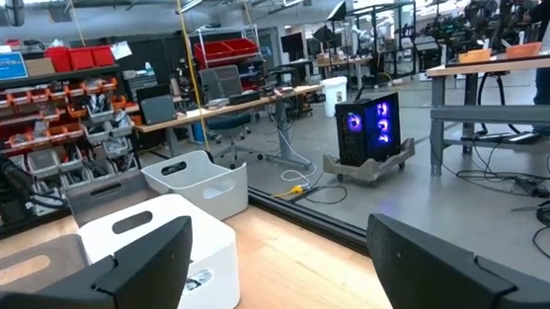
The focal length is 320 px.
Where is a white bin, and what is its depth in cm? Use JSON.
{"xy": [211, 185], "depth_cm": 51.8}
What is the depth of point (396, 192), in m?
2.25
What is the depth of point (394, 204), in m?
2.09
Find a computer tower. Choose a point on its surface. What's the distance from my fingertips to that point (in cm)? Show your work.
Where the fingertips would meet: pixel (278, 226), depth ≈ 10.9 cm
Computer tower: pixel (367, 116), depth ≈ 246.3 cm
Forward = object depth - fingertip depth = 246.3 - 10.9 = 235.4 cm
Right of the fingertips ≈ 91.9 cm
Down from the fingertips ≈ -44.2 cm
Distance = √(forward² + right² + down²) = √(235.4² + 91.9² + (-44.2)²) = 256.5 cm
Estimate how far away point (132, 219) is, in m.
0.44
